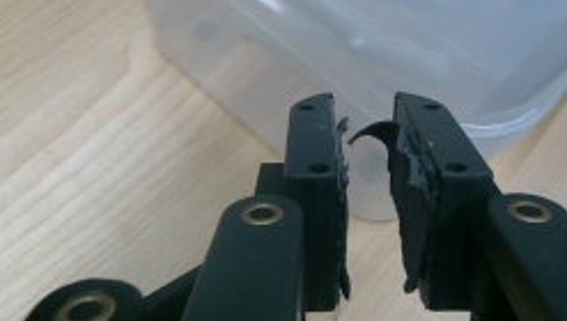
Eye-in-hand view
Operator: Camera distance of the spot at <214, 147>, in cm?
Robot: 25.2cm
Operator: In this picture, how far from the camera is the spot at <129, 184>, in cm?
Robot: 24.4cm
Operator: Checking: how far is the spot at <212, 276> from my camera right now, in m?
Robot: 0.064m
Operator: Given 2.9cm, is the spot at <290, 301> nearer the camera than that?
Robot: No
